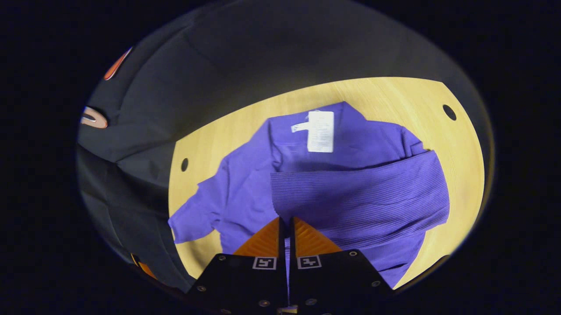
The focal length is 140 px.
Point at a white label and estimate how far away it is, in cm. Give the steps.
Position in the image: (320, 131)
Endpoints: (308, 131), (333, 132)
Apparent size = sqrt((333 - 308)^2 + (132 - 131)^2) = 25 px
Real size ≈ 4.6 cm
Depth = focal length * real size / apparent size = 140 * 4.6 / 25 = 25.8 cm
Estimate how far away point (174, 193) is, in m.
0.417
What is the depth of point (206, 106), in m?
0.285
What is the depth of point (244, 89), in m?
0.263
